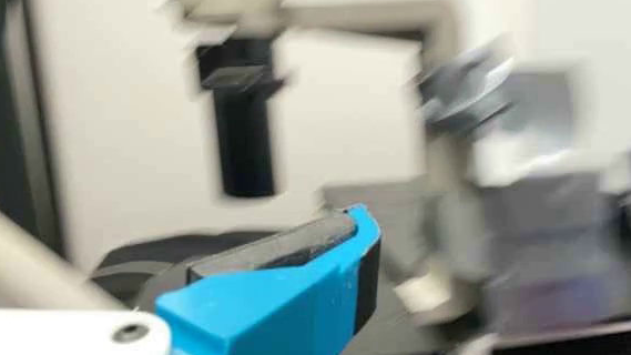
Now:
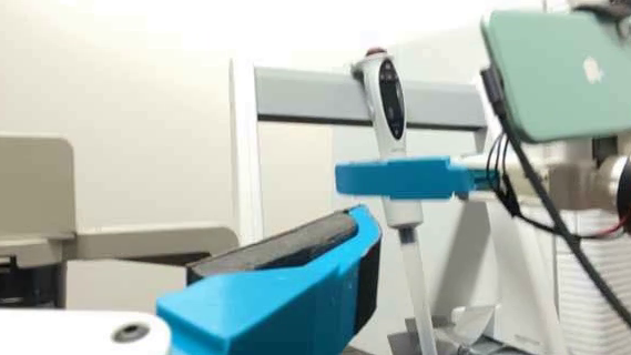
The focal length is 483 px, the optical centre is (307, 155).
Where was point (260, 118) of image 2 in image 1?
out of view
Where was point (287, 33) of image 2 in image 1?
out of view
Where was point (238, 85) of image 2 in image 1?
out of view
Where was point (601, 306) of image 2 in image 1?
out of view
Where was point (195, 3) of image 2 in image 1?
out of view
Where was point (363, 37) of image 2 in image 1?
out of view
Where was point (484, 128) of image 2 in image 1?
out of view
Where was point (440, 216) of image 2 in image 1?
out of view
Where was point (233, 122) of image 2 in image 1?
out of view
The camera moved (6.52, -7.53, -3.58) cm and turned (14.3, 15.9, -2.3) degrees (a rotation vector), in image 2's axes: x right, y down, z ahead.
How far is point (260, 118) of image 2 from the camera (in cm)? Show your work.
Same point in image 1: out of view, so can't triangulate
Depth by eye ≈ 44.0 cm
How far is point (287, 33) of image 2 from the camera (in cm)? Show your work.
Same point in image 1: out of view, so can't triangulate
Depth by eye ≈ 123.4 cm
